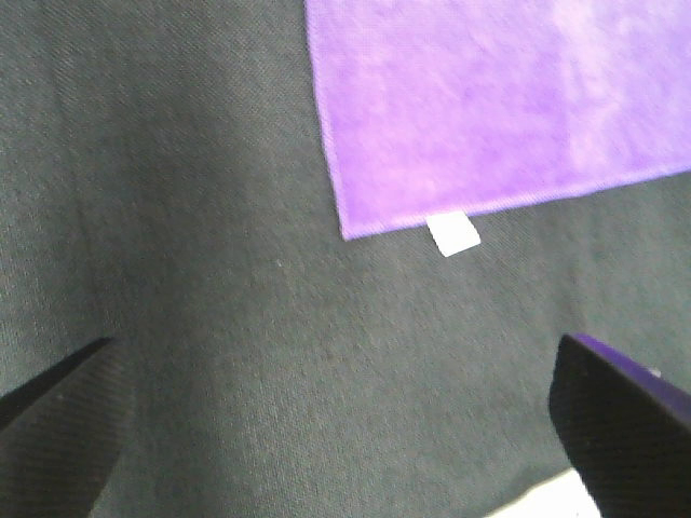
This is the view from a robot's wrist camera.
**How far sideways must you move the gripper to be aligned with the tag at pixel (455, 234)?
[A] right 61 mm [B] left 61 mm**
A

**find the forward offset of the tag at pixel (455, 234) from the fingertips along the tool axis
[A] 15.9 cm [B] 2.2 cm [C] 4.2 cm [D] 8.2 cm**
A

